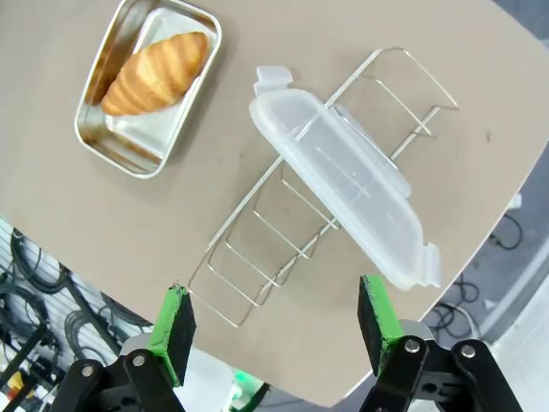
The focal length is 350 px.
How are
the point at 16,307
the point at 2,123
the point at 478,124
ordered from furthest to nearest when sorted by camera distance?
the point at 16,307 > the point at 2,123 > the point at 478,124

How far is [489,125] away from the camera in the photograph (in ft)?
1.089

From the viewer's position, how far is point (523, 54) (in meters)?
0.300

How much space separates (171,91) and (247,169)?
12.4 cm

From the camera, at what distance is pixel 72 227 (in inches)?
18.80

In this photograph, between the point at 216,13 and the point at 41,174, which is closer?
the point at 216,13

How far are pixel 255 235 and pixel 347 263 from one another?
0.380 ft

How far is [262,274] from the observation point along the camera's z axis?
429mm

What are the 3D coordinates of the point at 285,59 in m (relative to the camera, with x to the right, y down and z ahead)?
(0.012, -0.160, 0.359)

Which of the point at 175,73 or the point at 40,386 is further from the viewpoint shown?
the point at 40,386

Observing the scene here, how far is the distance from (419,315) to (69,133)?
54.0 cm

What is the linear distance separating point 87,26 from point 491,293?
5.480 feet

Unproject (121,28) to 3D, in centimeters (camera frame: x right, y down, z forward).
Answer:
(-18.5, -21.4, 35.3)

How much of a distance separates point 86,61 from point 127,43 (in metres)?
0.087

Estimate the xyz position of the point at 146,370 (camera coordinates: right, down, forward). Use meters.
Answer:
(-0.037, 0.047, 0.087)

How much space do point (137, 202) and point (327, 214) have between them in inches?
9.74

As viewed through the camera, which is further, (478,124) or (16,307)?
(16,307)

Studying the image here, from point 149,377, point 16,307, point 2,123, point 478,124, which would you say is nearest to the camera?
point 149,377

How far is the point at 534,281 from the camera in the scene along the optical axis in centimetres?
127.3

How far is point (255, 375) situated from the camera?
0.474 m

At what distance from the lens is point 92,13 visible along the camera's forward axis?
0.385 metres

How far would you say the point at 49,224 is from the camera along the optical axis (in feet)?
1.591

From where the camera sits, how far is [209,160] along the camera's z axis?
0.406 m
